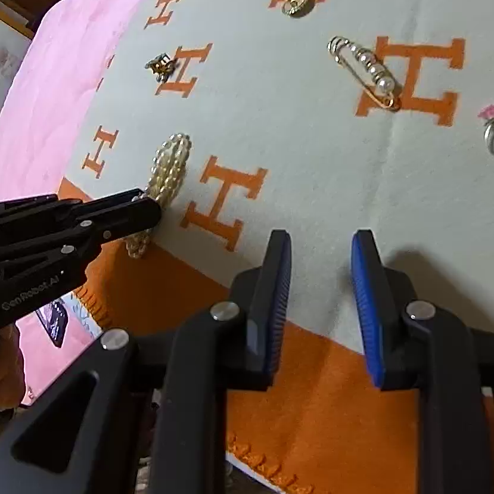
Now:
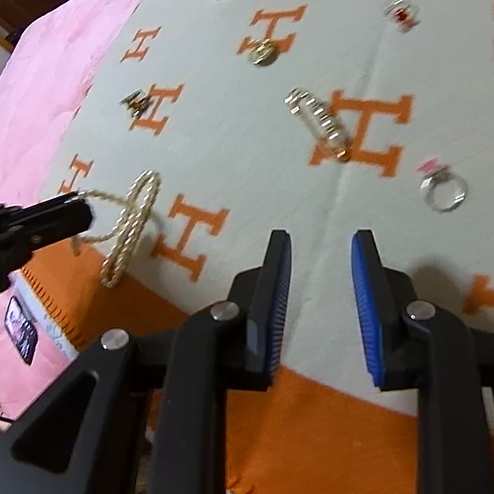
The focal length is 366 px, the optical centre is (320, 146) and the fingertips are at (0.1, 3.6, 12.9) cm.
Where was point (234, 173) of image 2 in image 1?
[271, 129]
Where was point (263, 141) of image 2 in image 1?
[302, 94]
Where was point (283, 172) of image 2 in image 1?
[326, 125]
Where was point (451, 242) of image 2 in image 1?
out of view
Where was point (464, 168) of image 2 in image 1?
out of view
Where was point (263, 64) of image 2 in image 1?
[298, 15]
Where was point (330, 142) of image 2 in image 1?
[378, 90]
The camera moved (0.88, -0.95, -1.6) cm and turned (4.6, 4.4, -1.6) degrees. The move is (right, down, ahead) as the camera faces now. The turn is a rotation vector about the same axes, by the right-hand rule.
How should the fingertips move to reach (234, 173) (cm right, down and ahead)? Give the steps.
Same point in image 1: (271, 129)
Lens distortion: small
Corrected for the turn = (271, 129) rotated by (-4.6, -4.4, 1.6) degrees = (242, 157)
Shift in y = 157 - 173 = -16 px
Pixels from centre = 157 - 146 = 11 px
Depth = (focal length · move down - pixels from centre · move ahead) / shift = (366 · (-0.95) - 11 · (-1.6)) / (-16) = (-347.7 - (-17.6)) / (-16) = -330.1 / (-16) = 20.6 cm
Right of the camera = (x - centre x) · depth / focal length = (234 - 320) · 20.6 / 366 = -4.8 cm
Down from the camera = (y - centre y) · depth / focal length = (173 - 146) · 20.6 / 366 = 1.5 cm
From the fingertips = (right, down, depth) - fingertips = (-4.8, 1.5, 20.6) - (0.1, 3.6, 12.9) = (-4.9, -2.1, 7.7) cm
Between the fingers? no
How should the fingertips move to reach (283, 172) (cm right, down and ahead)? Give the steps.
Same point in image 1: (326, 125)
Lens distortion: small
Corrected for the turn = (326, 125) rotated by (-4.6, -4.4, 1.6) degrees = (298, 154)
Shift in y = 154 - 172 = -18 px
Pixels from centre = 154 - 146 = 8 px
Depth = (focal length · move down - pixels from centre · move ahead) / shift = (366 · (-0.95) - 8 · (-1.6)) / (-18) = (-347.7 - (-12.8)) / (-18) = -334.9 / (-18) = 18.6 cm
Right of the camera = (x - centre x) · depth / focal length = (283 - 320) · 18.6 / 366 = -1.9 cm
Down from the camera = (y - centre y) · depth / focal length = (172 - 146) · 18.6 / 366 = 1.3 cm
From the fingertips = (right, down, depth) - fingertips = (-1.9, 1.3, 18.6) - (0.1, 3.6, 12.9) = (-2.0, -2.3, 5.7) cm
Between the fingers? no
